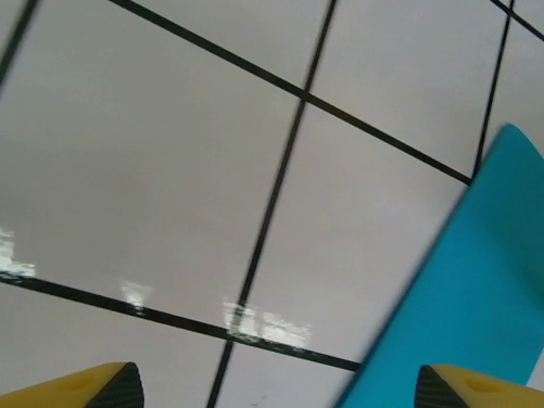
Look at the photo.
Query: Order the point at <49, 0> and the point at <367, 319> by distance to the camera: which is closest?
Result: point at <49, 0>
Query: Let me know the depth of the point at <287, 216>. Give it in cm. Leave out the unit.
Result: 17.1
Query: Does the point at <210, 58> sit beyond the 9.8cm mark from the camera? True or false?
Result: true
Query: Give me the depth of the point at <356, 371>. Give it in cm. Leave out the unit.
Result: 17.8
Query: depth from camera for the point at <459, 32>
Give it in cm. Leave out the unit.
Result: 21.9
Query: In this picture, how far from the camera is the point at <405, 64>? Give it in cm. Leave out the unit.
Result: 20.2
